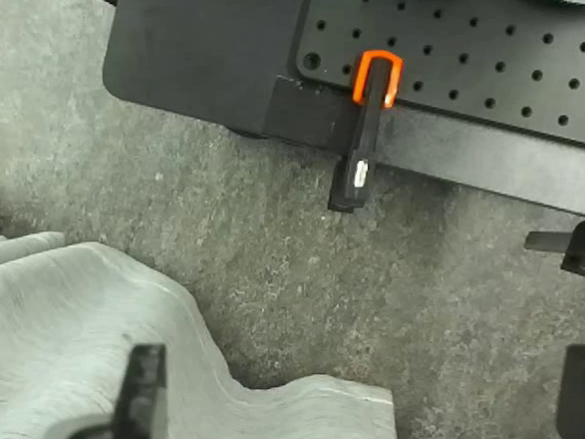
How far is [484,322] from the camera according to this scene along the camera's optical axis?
1.454 m

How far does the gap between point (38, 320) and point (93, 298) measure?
0.634 feet

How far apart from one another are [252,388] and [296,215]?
1.157 feet

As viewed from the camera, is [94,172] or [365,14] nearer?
[365,14]

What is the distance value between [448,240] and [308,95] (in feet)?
3.187

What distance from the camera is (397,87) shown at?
0.514 metres

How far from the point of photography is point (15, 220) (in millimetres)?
1367

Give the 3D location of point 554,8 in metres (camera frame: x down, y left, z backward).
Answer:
(-0.138, -0.171, -0.516)

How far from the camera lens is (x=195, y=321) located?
1318mm

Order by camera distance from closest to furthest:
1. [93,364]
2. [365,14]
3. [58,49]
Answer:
[365,14] → [93,364] → [58,49]

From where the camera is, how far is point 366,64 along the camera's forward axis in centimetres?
50.6

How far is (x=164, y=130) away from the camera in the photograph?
1.389 meters

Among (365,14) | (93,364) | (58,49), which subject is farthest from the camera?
(58,49)

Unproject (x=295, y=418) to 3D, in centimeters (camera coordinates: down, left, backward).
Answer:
(32.2, -0.5, -116.9)

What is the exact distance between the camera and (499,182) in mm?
541

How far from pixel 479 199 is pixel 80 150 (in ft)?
2.523

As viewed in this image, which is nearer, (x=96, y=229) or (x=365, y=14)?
(x=365, y=14)

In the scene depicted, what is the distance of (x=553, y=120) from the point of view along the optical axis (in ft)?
1.704

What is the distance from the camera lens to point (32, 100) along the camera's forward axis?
1.354 meters

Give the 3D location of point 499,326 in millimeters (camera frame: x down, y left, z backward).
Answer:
(210, -399, -1455)

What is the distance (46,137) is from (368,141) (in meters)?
1.004

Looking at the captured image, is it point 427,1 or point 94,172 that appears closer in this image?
point 427,1

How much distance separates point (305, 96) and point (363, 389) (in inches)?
35.08
